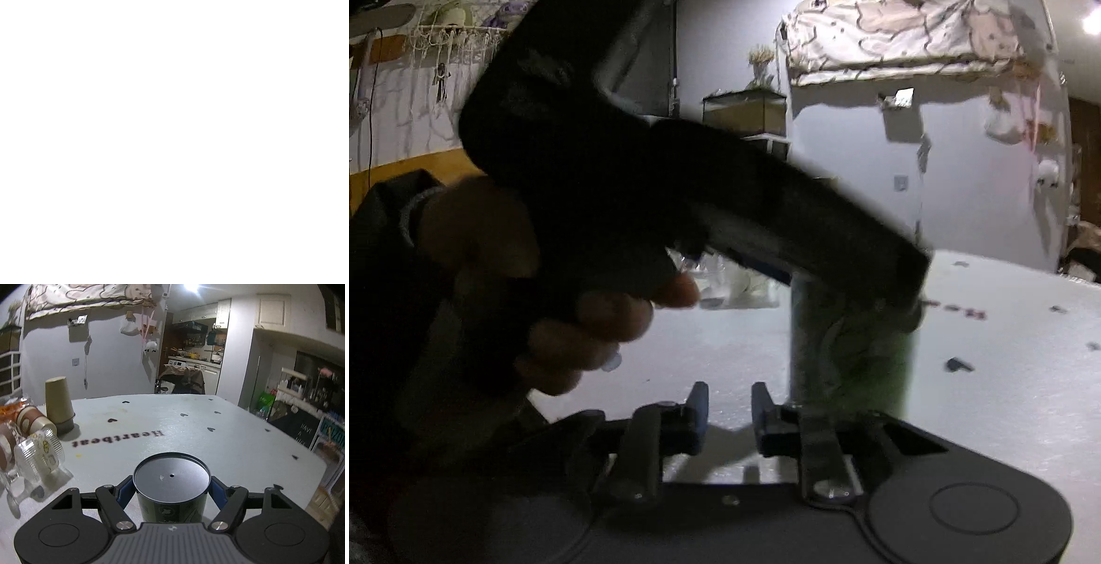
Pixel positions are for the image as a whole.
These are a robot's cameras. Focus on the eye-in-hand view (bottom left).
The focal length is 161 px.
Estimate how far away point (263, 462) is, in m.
0.330
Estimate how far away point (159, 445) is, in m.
0.340
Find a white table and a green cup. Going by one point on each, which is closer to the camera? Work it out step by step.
White table: at (216, 439), depth ≈ 39.8 cm
Green cup: at (172, 496), depth ≈ 11.6 cm
Comparison: 11.6 < 39.8
Answer: green cup
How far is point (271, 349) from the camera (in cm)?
155.0
